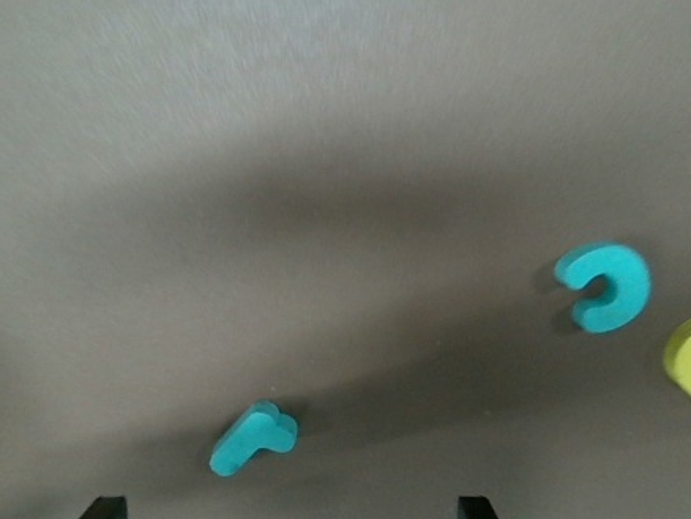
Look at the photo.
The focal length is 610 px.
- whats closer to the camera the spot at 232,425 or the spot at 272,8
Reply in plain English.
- Closer: the spot at 272,8
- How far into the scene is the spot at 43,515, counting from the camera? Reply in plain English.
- Approximately 18.6 cm.
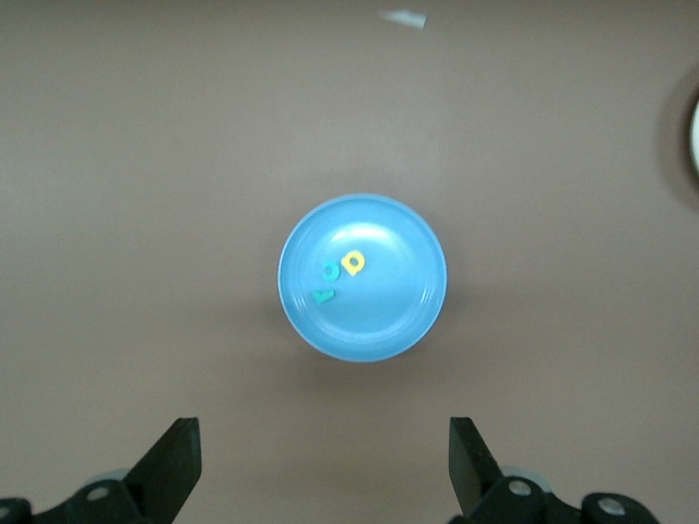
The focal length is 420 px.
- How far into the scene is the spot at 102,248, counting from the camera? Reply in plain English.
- Approximately 52.5 cm.
